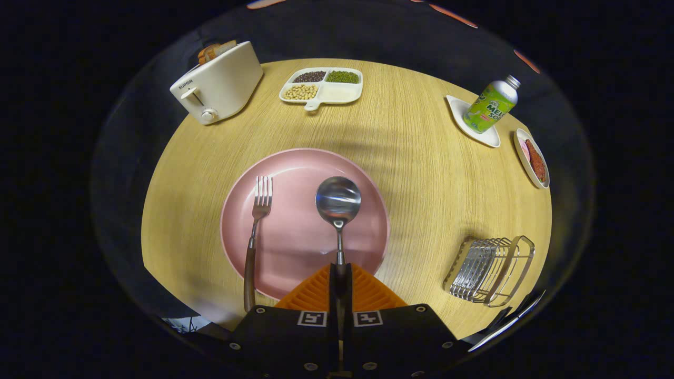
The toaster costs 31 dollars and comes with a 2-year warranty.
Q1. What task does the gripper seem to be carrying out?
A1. It seems to be picking up or placing a spoon while setting the table.

Q2. Judging by depth only, is the fork seen at (254, 237) nearer to the viewer than the spoon seen at (338, 202)? Return JSON.
A2. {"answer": false}

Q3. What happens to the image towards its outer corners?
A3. The corners fade to black around a rounded fisheye view.

Q4. Say how much deeper pixel (255, 270) sits than pixel (352, 268). Use centimetres. Return JSON.
A4. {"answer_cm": 5.4}

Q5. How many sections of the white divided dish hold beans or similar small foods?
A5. Three sections of the dish hold small foods.

Q6. How far would I have to move to get from the fork seen at (254, 237) to the pink plate seen at (300, 252) in a straight line (centimetres)? Return JSON.
A6. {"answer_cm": 6.0}

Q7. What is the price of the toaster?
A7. 31 dollars

Q8. Between the spoon seen at (338, 202) and pixel (317, 310), how far is it (centimetres)? Return JSON.
A8. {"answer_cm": 10.2}

